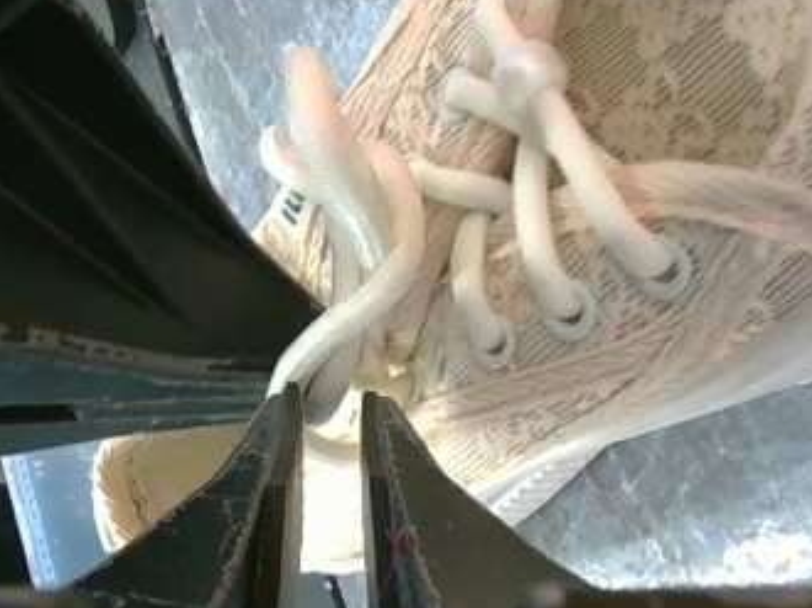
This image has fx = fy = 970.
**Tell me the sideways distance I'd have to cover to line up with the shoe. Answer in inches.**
2.2 right

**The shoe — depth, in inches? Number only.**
5.1

